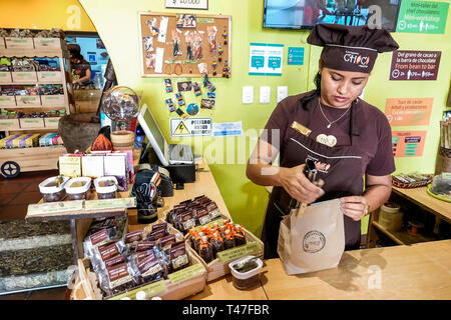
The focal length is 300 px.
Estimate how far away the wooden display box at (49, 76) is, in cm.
453.1
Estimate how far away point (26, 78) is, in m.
4.449
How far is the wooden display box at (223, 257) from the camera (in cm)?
118.9
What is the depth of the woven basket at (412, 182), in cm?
266.5
